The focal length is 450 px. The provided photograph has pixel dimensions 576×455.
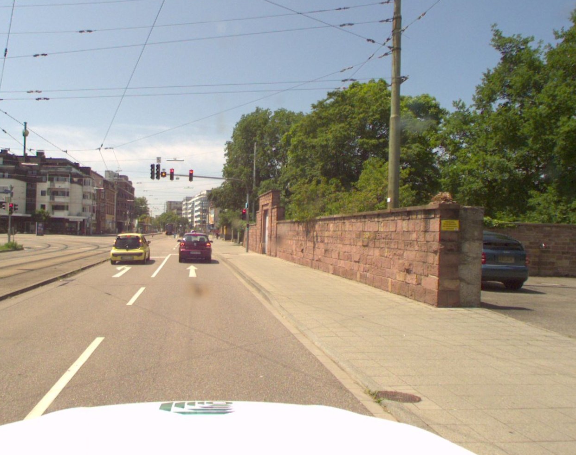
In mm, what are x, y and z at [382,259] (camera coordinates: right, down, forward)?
(2155, 764, 11759)

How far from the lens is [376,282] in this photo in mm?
12171

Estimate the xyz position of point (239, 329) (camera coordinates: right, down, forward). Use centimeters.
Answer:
(-81, 160, 716)

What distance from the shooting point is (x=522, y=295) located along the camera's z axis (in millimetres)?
12096

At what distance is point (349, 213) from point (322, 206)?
1.64 metres

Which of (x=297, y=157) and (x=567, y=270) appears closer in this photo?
(x=567, y=270)

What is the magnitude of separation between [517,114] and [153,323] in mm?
31669

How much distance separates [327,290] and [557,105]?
2119 centimetres

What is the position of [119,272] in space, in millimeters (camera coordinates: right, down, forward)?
(-6303, 1683, 15882)

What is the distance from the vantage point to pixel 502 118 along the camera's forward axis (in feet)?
97.9

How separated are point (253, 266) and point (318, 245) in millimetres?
2706

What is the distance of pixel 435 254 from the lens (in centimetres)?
952

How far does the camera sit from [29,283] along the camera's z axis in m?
11.4

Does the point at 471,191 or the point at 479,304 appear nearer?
the point at 479,304

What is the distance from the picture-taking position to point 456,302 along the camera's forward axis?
9.51 metres

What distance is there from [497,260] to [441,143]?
82.2 feet

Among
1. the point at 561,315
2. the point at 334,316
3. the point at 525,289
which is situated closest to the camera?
the point at 334,316

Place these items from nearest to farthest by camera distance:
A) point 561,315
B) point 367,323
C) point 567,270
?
point 367,323
point 561,315
point 567,270

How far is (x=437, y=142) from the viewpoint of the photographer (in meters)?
36.0

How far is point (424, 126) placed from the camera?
32938 mm

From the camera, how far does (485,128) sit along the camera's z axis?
32775 millimetres

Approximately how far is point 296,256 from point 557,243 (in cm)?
935

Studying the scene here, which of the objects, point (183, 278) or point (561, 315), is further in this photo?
point (183, 278)
